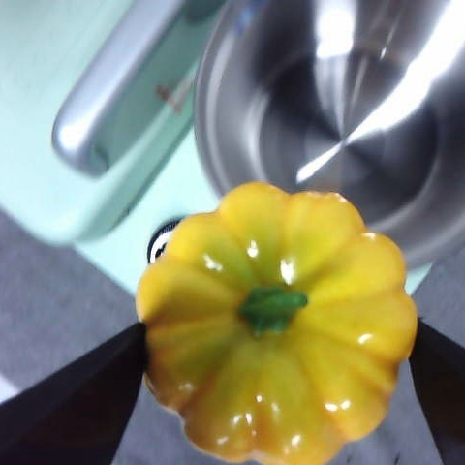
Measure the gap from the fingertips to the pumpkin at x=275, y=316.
Estimated at 2.2 cm.
